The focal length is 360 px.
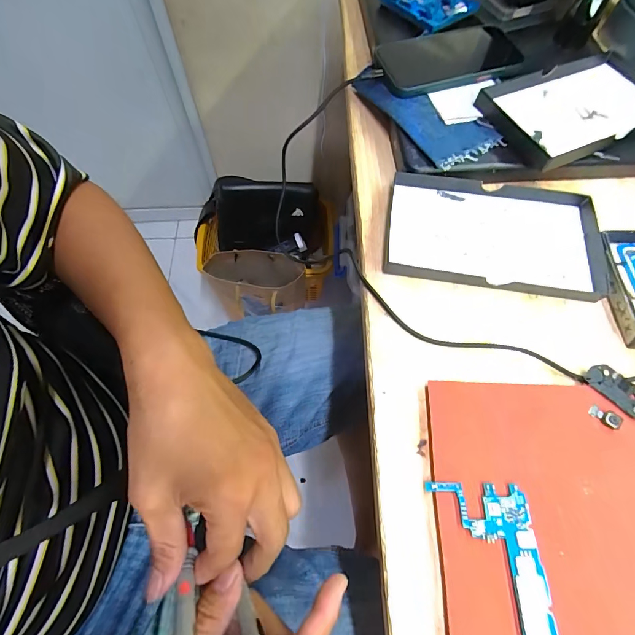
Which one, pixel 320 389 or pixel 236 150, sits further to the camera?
pixel 236 150

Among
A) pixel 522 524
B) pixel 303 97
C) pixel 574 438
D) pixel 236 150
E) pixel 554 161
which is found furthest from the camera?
pixel 236 150

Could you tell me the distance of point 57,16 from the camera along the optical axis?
0.876m

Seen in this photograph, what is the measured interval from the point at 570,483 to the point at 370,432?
5.09 inches

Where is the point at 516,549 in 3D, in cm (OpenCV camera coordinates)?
(11.8, 13.7, 21.4)

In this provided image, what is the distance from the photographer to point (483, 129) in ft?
1.138

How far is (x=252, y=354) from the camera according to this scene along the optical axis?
0.456 meters

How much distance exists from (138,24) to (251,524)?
3.425ft

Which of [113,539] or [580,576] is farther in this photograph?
[113,539]

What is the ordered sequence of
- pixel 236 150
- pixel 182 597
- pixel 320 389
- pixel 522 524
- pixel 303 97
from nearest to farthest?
pixel 182 597, pixel 522 524, pixel 320 389, pixel 303 97, pixel 236 150

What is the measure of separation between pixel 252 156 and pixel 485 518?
1009 millimetres

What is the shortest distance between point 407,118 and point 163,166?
98.7 centimetres

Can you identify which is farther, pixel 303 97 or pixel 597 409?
pixel 303 97

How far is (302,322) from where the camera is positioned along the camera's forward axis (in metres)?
0.485

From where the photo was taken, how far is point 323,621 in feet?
0.638

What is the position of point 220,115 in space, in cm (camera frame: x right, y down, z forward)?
(-24.7, -51.6, 92.5)

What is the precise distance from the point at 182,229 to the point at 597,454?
1.241 metres

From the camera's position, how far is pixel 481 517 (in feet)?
0.726

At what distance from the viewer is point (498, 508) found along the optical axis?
223 millimetres

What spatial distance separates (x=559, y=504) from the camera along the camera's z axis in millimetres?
226

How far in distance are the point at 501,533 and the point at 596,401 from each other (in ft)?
0.381

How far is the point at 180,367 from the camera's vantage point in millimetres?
208

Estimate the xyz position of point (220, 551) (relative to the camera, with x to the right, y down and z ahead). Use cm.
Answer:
(-5.1, 12.3, 19.0)
